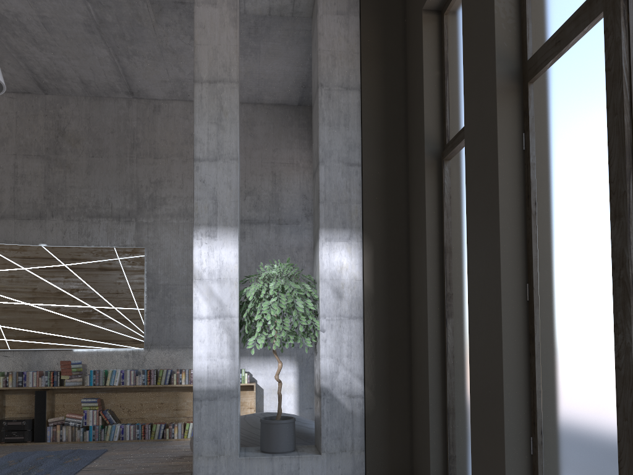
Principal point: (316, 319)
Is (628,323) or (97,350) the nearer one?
(628,323)

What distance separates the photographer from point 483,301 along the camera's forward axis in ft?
11.4

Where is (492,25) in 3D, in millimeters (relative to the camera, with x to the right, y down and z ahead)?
(1082, -1805, 3335)

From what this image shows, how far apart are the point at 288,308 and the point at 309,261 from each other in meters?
3.58

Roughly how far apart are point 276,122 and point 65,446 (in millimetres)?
5670

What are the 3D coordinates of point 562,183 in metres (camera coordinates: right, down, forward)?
(1.33, -0.74, 2.94)

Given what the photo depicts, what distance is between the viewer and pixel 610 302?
2.55m

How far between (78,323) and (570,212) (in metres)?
7.03

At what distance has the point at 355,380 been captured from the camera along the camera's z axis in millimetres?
4998

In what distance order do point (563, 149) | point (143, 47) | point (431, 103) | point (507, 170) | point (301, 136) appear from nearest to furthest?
point (563, 149) → point (507, 170) → point (431, 103) → point (143, 47) → point (301, 136)

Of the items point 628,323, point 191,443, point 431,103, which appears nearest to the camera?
point 628,323

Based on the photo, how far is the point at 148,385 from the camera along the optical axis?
7.78 m

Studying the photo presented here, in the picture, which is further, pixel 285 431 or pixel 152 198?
pixel 152 198

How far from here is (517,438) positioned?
3.20 meters

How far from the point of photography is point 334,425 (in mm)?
4958

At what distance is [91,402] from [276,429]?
3.93 meters

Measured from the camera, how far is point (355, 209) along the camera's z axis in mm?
5072

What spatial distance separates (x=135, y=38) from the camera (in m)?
6.63

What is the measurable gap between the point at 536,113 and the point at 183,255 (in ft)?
19.7

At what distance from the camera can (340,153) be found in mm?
5082

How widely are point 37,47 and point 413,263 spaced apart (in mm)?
5590

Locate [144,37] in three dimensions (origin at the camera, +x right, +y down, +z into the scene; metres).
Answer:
(-2.10, -3.44, 6.62)

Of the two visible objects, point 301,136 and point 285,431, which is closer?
point 285,431
